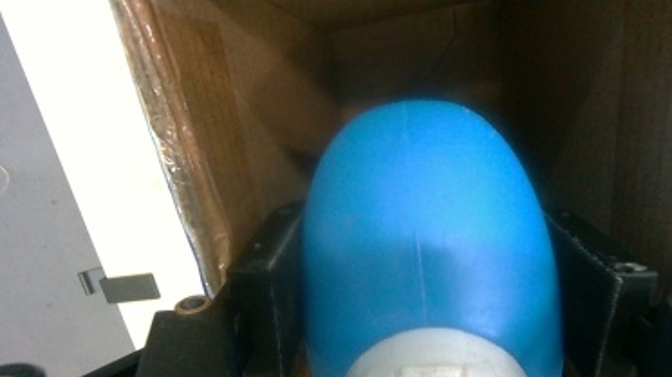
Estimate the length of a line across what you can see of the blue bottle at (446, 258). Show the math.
Real span ≈ 5.4 cm
Endpoints: (302, 258), (553, 258)
Apparent span = 553 - 302 = 251 px
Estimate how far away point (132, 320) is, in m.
0.307
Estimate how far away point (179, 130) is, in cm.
7.4
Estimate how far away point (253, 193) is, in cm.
8.4
